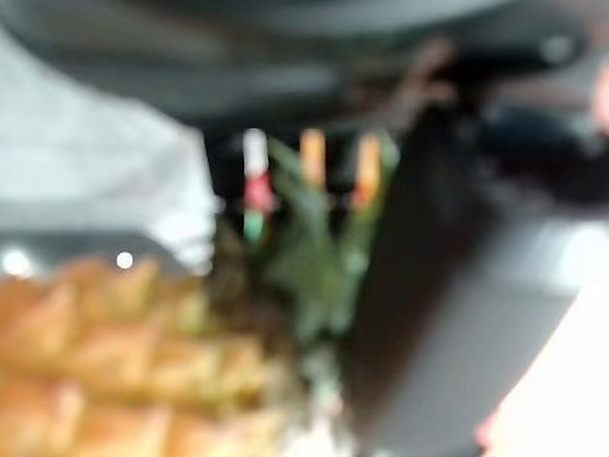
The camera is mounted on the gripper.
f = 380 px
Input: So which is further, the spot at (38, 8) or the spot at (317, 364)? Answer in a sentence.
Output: Of the two, the spot at (38, 8) and the spot at (317, 364), the farther is the spot at (317, 364).
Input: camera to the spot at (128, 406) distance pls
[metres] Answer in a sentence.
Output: The spot at (128, 406) is at a depth of 0.083 m.
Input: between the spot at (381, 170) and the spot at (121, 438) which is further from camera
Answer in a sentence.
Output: Checking the spot at (381, 170) against the spot at (121, 438), the farther from the camera turns out to be the spot at (381, 170).
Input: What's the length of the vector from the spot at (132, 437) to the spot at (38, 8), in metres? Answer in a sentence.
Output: The vector from the spot at (132, 437) to the spot at (38, 8) has a length of 0.077 m.
